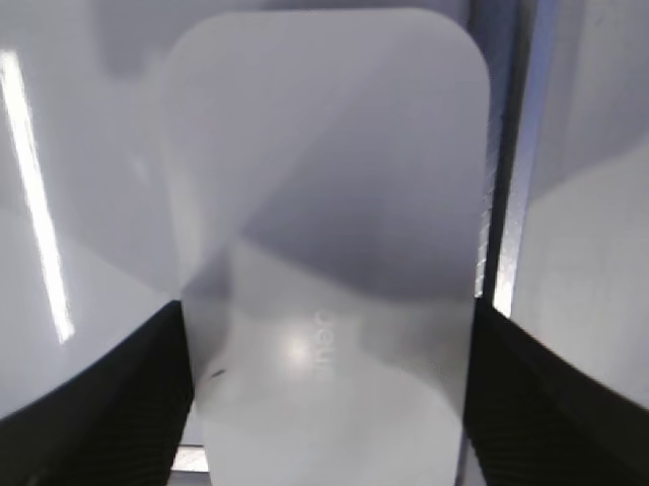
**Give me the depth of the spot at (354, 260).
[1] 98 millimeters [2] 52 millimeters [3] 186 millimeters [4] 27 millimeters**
[1] 98 millimeters

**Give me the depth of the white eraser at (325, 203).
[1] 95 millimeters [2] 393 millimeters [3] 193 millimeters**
[1] 95 millimeters

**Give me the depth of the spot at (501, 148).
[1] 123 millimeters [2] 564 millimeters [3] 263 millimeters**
[1] 123 millimeters

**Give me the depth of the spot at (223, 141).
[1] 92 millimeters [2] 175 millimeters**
[1] 92 millimeters

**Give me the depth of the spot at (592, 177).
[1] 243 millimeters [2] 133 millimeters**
[2] 133 millimeters

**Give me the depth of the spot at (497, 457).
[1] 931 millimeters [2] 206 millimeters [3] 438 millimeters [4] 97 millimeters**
[4] 97 millimeters

